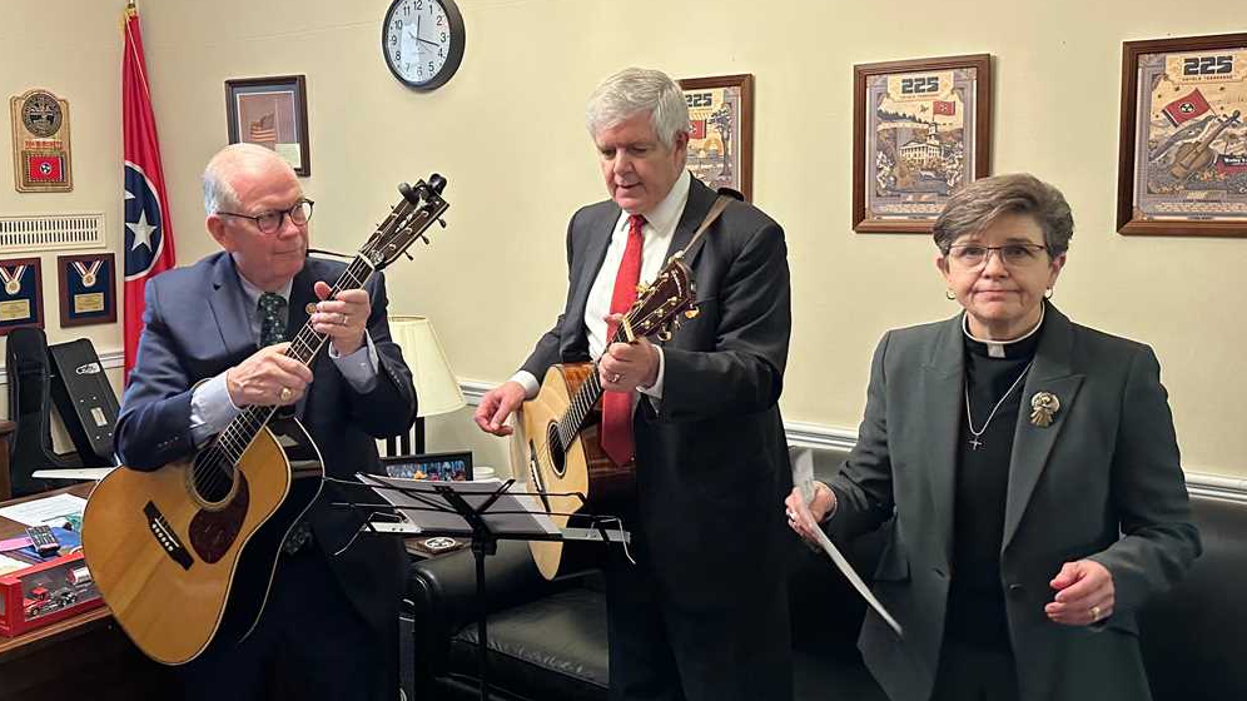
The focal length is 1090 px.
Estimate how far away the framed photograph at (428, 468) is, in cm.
338.5
